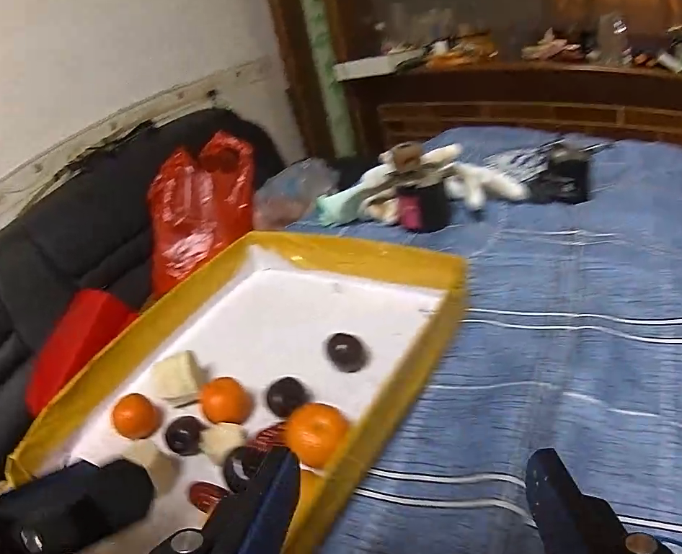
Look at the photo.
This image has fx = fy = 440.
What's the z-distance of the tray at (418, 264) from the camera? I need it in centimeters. about 34.5 centimeters
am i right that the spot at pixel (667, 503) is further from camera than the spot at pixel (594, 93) no
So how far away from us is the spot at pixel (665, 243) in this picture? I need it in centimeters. about 34.1 centimeters
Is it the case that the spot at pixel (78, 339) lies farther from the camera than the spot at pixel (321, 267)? yes
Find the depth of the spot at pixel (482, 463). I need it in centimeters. about 20.4 centimeters
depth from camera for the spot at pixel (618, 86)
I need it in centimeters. about 93.7 centimeters
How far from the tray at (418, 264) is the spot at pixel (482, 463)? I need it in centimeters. about 17.7 centimeters
